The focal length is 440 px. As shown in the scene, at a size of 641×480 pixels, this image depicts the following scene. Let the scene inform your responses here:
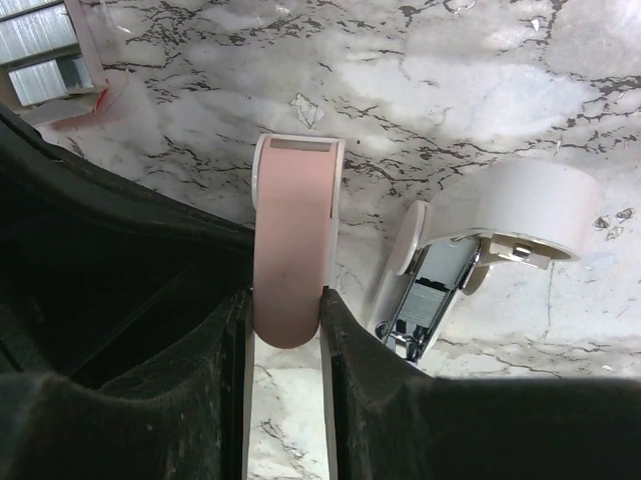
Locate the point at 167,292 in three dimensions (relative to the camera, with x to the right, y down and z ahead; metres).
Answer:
(-0.045, 0.015, 0.126)

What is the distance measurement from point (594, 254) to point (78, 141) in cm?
19.3

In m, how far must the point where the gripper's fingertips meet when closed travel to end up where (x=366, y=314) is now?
0.041

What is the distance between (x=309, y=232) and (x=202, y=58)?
7.1cm

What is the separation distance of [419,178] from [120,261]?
9.9 centimetres

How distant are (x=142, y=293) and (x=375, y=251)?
0.085 metres

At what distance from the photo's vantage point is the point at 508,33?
13.1cm

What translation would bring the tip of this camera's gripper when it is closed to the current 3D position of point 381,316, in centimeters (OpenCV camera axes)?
(3.5, 1.0, 2.0)

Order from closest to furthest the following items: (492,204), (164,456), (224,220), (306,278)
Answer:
(164,456), (492,204), (306,278), (224,220)

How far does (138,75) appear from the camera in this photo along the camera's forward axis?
0.149 m

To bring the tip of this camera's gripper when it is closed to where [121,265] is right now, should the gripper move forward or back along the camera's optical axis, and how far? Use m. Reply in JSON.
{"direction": "back", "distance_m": 0.038}

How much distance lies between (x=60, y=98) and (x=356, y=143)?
0.105 m

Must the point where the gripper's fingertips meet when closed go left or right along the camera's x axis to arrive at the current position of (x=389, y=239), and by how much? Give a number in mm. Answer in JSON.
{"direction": "right", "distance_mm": 37}

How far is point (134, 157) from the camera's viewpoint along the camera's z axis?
0.162 m

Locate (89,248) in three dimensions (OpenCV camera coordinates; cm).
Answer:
(-5.5, 0.2, 10.0)

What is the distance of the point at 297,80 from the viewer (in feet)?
0.470

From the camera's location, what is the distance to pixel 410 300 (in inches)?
5.95

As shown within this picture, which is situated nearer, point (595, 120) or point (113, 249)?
point (113, 249)

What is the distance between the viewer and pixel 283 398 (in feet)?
0.663

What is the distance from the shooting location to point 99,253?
10.3cm

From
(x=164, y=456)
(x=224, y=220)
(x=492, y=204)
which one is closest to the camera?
(x=164, y=456)

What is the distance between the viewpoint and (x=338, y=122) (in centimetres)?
14.7

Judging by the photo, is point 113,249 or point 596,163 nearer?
point 113,249

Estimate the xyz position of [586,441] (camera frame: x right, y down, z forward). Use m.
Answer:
(0.019, 0.014, 0.031)

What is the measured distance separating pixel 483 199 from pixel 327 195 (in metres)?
0.048

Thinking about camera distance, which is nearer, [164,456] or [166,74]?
[164,456]

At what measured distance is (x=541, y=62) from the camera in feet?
0.436
